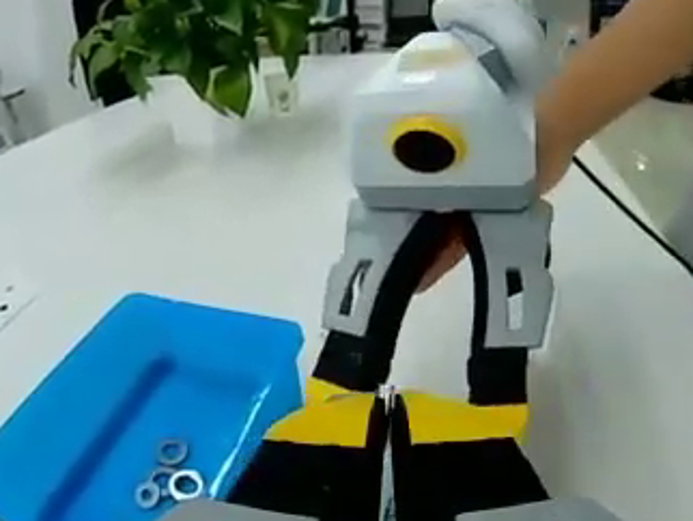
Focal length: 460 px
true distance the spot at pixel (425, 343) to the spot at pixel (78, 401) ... 9 in
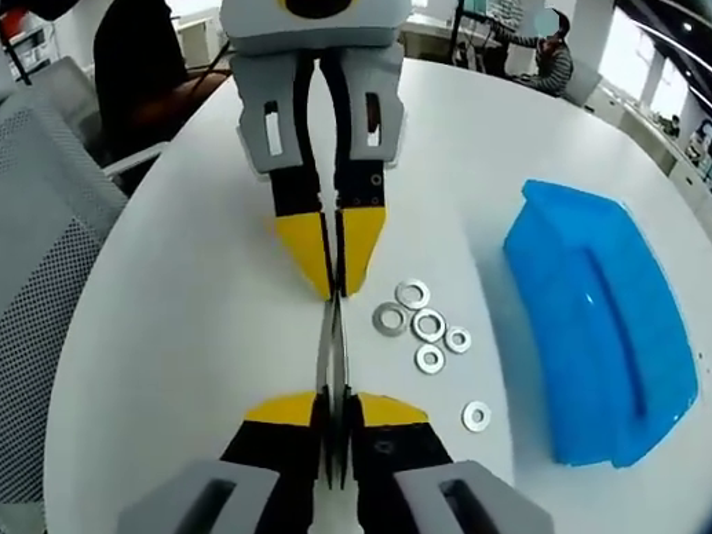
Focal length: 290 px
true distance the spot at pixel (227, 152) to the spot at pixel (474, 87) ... 18 in
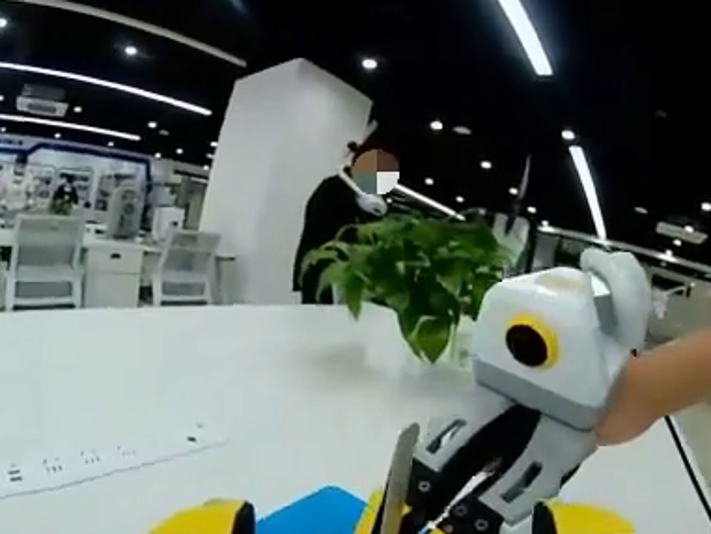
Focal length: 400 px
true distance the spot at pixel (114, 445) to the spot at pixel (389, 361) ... 24 in
